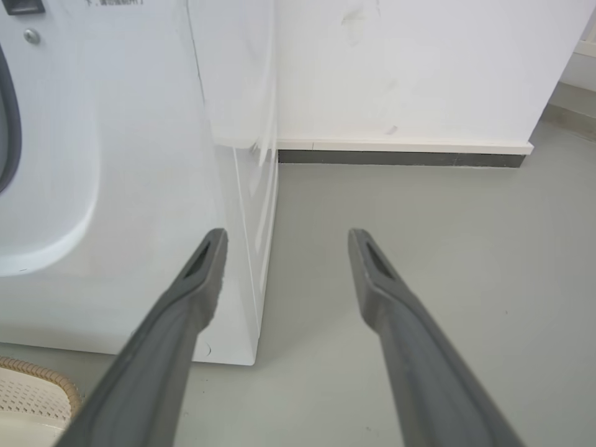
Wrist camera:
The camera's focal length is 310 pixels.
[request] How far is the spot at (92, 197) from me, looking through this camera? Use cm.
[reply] 23.2 cm.
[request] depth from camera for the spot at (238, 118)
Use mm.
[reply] 274 mm.
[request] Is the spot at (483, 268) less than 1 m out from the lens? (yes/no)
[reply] Yes.
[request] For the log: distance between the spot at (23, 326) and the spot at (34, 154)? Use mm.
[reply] 323 mm.
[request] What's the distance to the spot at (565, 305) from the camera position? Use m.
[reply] 0.559 m.
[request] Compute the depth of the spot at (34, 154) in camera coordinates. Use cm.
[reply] 22.6 cm.
